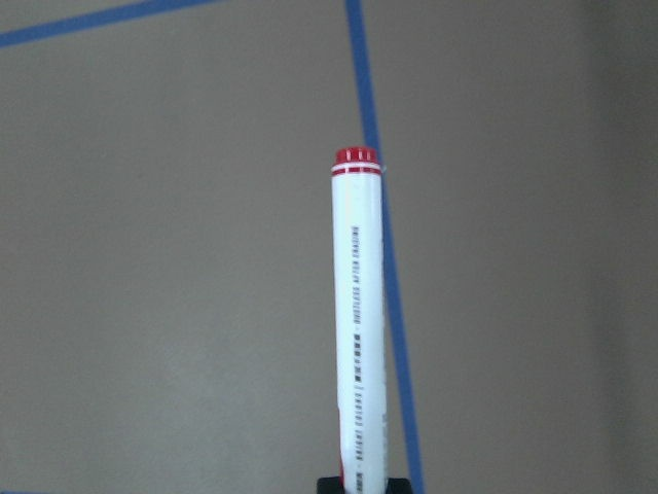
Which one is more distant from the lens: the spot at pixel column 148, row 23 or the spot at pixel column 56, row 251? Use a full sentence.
In this photo, of the spot at pixel column 148, row 23 and the spot at pixel column 56, row 251, the more distant one is the spot at pixel column 56, row 251.
